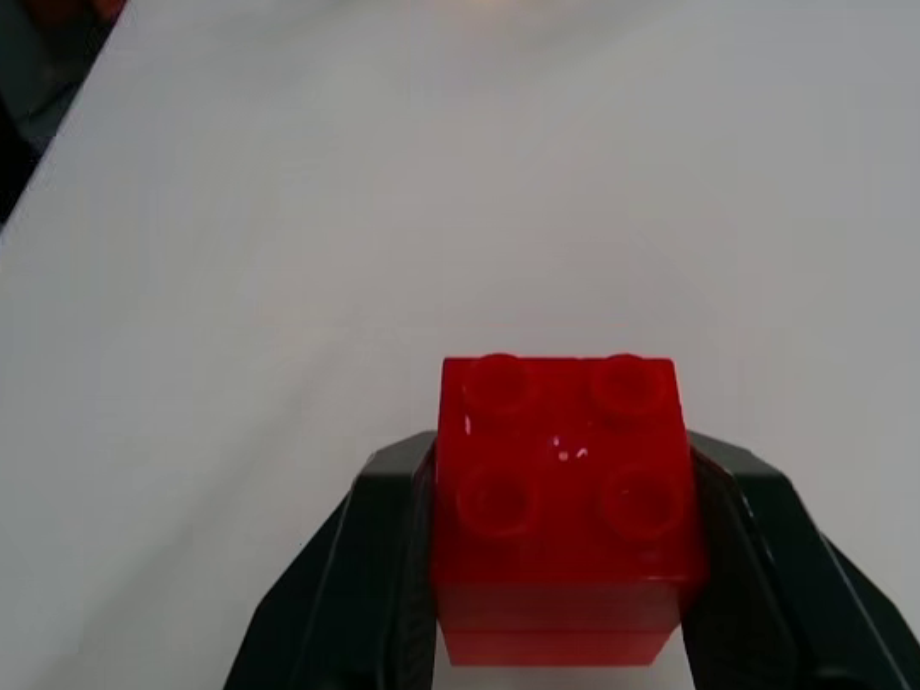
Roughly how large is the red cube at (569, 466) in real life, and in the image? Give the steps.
Real size ~ 4.4 cm
Endpoints: (569, 358), (569, 665)
Size in the image = 665 - 358 = 307 px
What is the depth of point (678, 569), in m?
0.074
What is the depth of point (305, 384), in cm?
16.1
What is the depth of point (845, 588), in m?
0.061
